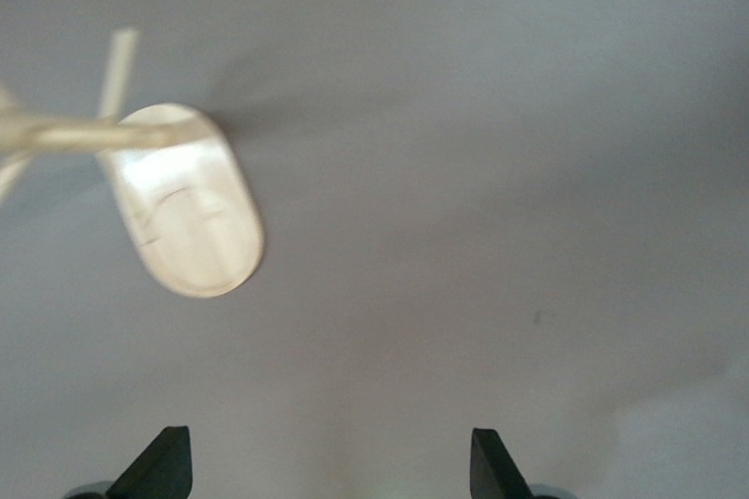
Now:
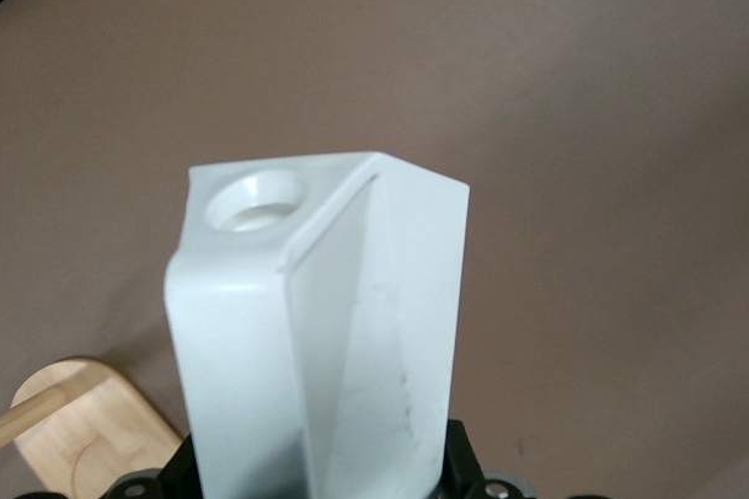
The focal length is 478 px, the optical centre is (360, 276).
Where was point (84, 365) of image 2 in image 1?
[193, 116]
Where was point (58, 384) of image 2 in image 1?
[166, 124]
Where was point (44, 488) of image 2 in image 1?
[121, 218]
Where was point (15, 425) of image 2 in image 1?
[140, 136]
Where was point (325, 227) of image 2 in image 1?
out of view
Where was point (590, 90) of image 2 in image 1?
[727, 22]
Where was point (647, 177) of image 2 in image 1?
[736, 122]
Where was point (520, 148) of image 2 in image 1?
[644, 55]
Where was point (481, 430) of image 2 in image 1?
[512, 294]
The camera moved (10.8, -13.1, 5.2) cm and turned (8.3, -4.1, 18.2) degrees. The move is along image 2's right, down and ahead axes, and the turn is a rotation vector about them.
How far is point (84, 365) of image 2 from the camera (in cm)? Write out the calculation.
Match in image 1: (193, 116)
Lens distortion: small
With the camera's turn undone = (193, 116) rotated by (-8.3, 4.1, -18.2) degrees = (206, 243)
Shift in x = 206 − 84 = 122 px
Pixels from centre = 206 − 360 = -154 px
Depth = (focal length × move right − pixels from centre × move ahead) ÷ shift = (478 × 10.8 − (-154) × 5.2) ÷ 122 = (5162.4 − (-800.8)) ÷ 122 = 5963.2 ÷ 122 = 48.9 cm
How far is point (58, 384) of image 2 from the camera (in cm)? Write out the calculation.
Match in image 1: (166, 124)
Lens distortion: small
With the camera's turn undone = (166, 124) rotated by (-8.3, 4.1, -18.2) degrees = (184, 258)
Shift in x = 184 − 58 = 126 px
Pixels from centre = 184 − 360 = -176 px
Depth = (focal length × move right − pixels from centre × move ahead) ÷ shift = (478 × 10.8 − (-176) × 5.2) ÷ 126 = (5162.4 − (-915.2)) ÷ 126 = 6077.6 ÷ 126 = 48.2 cm
